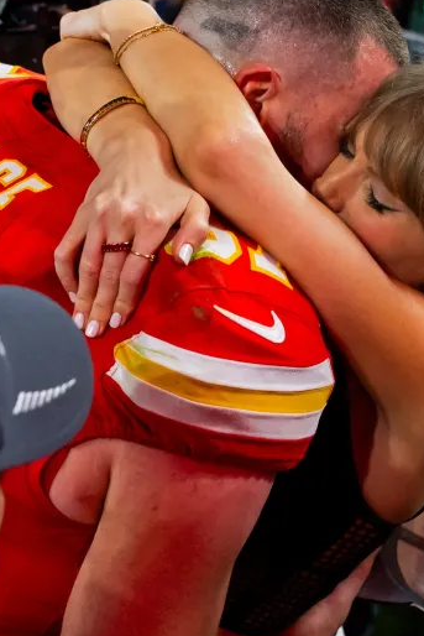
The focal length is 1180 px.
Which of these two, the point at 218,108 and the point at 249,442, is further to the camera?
the point at 218,108

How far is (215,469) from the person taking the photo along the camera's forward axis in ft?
3.79

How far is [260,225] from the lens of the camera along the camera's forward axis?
1.28 metres

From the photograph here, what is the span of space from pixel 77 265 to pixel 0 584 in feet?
1.27

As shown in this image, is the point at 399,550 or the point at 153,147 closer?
the point at 153,147

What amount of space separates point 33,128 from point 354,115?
0.41m

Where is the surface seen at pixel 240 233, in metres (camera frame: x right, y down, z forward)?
(0.03, -0.09, 1.30)

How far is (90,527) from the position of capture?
1279 mm

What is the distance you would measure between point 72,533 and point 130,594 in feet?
0.51

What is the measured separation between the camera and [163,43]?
151cm

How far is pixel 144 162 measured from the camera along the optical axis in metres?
1.32

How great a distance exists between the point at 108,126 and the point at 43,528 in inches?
18.9

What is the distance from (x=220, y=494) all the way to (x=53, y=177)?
48 cm

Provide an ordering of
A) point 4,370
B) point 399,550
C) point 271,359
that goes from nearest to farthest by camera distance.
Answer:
1. point 4,370
2. point 271,359
3. point 399,550

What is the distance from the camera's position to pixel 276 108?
4.82 feet

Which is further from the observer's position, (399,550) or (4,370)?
(399,550)

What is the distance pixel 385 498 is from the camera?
141 centimetres

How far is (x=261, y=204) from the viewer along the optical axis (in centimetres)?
129

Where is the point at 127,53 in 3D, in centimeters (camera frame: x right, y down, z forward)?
(-11, -34, 155)

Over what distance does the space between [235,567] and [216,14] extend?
0.71 m

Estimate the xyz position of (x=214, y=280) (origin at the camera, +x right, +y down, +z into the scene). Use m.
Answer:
(0.00, -0.04, 1.18)

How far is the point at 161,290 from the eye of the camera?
3.97 feet

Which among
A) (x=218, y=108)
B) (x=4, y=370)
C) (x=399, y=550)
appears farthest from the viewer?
(x=399, y=550)
